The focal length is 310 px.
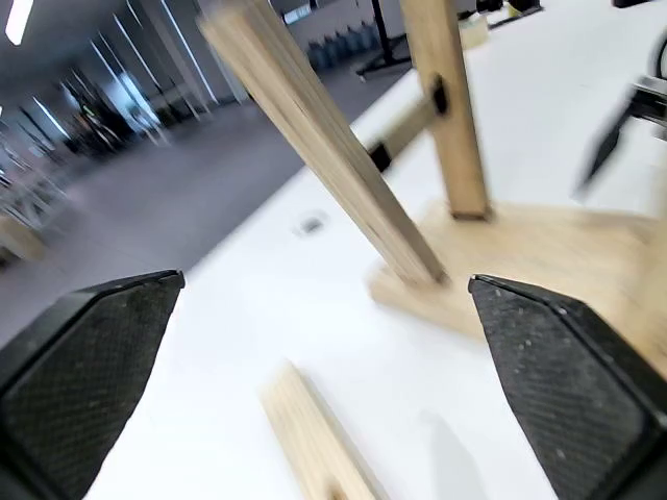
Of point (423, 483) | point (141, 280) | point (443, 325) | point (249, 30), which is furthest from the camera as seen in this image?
point (443, 325)

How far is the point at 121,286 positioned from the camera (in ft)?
0.234

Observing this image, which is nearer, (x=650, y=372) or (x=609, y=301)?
(x=650, y=372)

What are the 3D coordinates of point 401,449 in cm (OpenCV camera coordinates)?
(4.2, 11.2, 19.4)

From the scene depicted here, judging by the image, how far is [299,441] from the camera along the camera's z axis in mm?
199

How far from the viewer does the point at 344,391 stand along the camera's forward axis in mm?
233

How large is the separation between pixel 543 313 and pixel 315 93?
12.3 centimetres

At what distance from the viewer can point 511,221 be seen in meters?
0.269

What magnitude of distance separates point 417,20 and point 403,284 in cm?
18.5

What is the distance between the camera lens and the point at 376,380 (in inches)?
9.05

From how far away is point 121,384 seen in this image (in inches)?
2.77

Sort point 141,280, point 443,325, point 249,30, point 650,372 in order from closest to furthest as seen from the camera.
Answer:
point 650,372 < point 141,280 < point 249,30 < point 443,325

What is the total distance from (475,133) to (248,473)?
29.5 cm

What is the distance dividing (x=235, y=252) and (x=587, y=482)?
43.5cm

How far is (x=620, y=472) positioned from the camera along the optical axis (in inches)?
1.88

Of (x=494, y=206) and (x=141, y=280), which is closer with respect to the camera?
(x=141, y=280)

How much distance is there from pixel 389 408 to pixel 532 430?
0.511 ft

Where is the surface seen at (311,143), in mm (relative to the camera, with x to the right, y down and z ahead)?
(-10, -58, 150)

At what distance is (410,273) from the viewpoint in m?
0.233

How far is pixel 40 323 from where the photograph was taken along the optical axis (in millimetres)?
58

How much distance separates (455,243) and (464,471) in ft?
0.550

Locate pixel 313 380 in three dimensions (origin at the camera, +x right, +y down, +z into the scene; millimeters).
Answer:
(-15, 91, 249)

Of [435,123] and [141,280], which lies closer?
[141,280]
